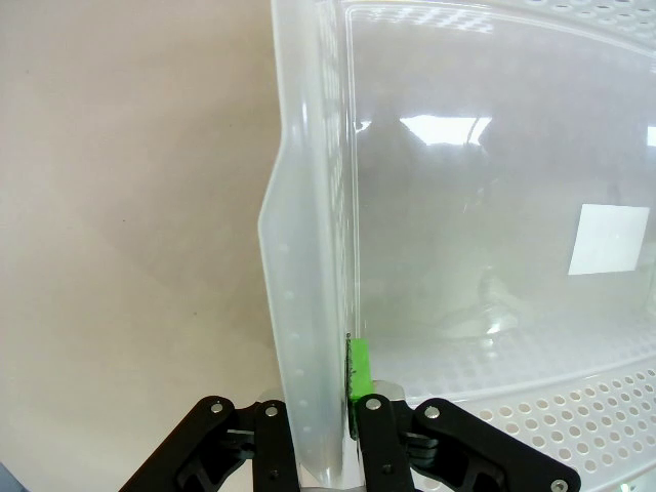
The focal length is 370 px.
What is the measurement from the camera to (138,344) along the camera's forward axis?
184 millimetres

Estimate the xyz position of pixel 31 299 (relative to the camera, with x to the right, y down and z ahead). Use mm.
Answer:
(-172, 27, 173)

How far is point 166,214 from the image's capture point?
15.7cm

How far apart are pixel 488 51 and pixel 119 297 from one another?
0.213 metres

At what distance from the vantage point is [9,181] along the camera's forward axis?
0.481ft

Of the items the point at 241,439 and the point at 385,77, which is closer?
the point at 241,439

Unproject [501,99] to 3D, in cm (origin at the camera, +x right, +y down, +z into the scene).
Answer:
(8.1, -6.9, 14.3)

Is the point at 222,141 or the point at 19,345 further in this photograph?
the point at 19,345

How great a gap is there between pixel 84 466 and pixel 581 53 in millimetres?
453

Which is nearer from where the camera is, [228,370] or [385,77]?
[385,77]

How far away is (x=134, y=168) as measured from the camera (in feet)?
0.488

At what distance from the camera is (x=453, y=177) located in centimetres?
15.6

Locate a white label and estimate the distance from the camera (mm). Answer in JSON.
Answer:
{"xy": [610, 239], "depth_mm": 165}

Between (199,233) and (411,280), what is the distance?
101mm

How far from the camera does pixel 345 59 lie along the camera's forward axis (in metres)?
0.138

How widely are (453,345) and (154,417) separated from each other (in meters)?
0.188

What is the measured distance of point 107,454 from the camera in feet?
0.751

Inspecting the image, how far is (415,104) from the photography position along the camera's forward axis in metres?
0.145
